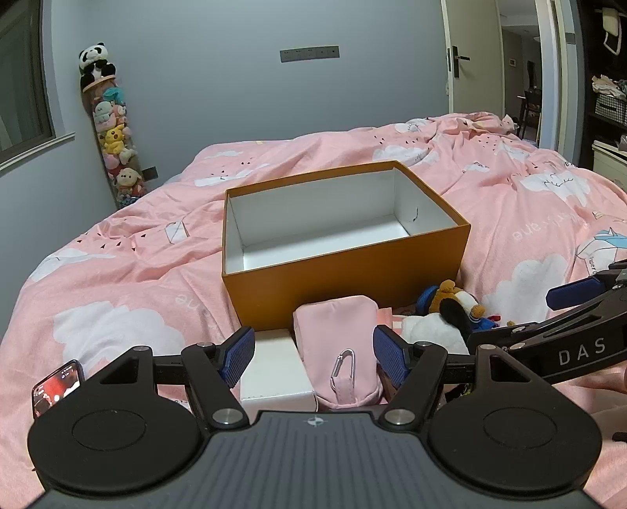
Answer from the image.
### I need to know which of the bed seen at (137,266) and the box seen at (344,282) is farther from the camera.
the bed

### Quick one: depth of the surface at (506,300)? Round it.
0.29 metres

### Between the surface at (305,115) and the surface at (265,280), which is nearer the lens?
the surface at (265,280)

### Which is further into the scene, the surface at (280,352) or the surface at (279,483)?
the surface at (280,352)

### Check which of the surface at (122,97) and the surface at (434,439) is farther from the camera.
the surface at (122,97)

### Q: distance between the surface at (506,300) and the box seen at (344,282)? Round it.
0.20 metres

